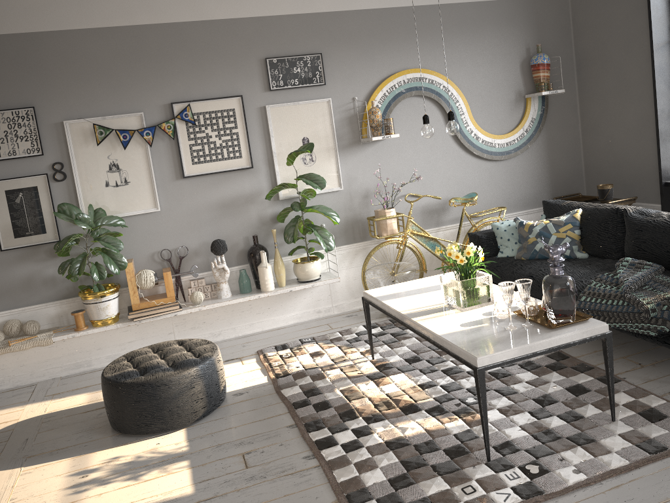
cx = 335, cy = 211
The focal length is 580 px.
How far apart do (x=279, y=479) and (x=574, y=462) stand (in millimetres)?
1324

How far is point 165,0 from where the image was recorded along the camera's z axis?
15.0 ft

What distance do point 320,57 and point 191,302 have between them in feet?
7.61

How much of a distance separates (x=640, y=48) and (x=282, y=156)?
10.6 ft

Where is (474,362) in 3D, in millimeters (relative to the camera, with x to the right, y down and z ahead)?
(616, 664, 2553)

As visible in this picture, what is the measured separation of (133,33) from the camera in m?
4.52

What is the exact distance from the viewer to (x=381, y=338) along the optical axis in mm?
4344

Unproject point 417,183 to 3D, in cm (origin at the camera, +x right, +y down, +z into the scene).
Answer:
(76, -26, 535)

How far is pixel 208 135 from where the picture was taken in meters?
4.73

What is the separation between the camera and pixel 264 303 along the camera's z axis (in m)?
5.00

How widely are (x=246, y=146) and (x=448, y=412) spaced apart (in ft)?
8.96

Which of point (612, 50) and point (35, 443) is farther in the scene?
point (612, 50)

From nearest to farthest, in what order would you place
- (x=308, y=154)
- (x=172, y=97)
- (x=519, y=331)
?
(x=519, y=331)
(x=172, y=97)
(x=308, y=154)

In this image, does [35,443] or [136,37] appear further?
[136,37]

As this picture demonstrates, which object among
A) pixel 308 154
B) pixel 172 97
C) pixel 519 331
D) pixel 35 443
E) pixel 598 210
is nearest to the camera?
pixel 519 331

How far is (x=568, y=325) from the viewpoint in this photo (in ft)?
9.10

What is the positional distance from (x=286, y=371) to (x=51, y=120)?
2.59m

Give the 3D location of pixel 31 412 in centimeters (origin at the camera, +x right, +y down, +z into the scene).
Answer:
(-204, 135, 389)

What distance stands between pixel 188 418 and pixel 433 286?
1.70 metres

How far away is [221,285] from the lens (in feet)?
15.4

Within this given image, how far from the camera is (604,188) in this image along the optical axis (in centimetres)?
518

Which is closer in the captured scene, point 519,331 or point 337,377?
point 519,331

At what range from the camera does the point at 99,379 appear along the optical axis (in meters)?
4.35
